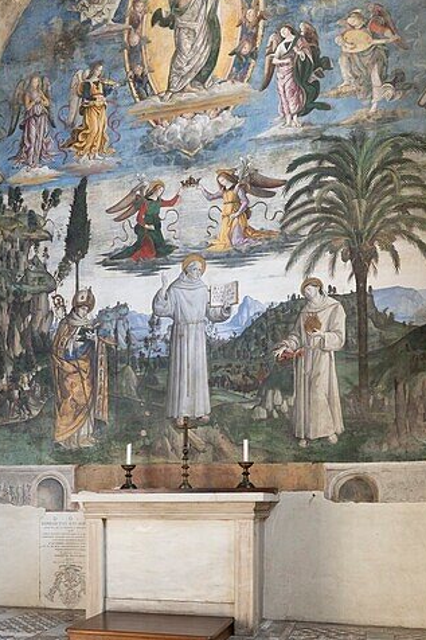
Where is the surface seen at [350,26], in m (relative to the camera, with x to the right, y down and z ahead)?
(1.56, -3.34, 8.85)

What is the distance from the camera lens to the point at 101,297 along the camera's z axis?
8.92m

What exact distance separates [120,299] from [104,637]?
4275mm

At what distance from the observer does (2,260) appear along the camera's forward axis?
372 inches

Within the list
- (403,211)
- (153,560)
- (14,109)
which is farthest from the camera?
(14,109)

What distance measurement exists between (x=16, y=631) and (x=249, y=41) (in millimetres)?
7388

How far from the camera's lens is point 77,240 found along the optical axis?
30.1 ft

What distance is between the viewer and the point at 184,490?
7410 mm

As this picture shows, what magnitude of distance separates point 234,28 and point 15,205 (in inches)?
139

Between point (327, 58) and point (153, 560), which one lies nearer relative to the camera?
point (153, 560)

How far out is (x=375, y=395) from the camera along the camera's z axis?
7.87 meters

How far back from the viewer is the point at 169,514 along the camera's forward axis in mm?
6857

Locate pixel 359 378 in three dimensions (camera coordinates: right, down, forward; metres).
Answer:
(1.62, 0.69, 7.93)

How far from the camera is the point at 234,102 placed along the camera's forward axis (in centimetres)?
902

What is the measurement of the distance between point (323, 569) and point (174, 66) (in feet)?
21.1

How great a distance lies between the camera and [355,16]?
8.85 metres

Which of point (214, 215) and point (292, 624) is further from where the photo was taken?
point (214, 215)

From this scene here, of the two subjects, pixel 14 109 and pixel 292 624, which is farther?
pixel 14 109

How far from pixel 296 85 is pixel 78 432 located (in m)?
4.93

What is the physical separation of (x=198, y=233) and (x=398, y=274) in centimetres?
241

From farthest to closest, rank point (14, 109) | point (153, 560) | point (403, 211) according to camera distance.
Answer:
1. point (14, 109)
2. point (403, 211)
3. point (153, 560)

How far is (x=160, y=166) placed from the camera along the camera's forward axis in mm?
9094

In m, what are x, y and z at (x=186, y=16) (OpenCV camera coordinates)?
(-0.38, -3.74, 9.43)
